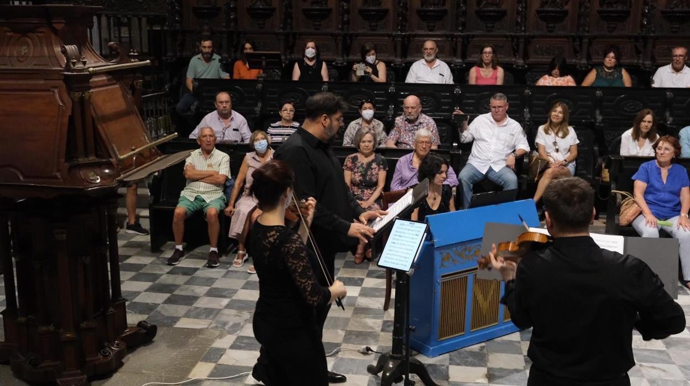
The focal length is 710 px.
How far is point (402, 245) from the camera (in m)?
3.902
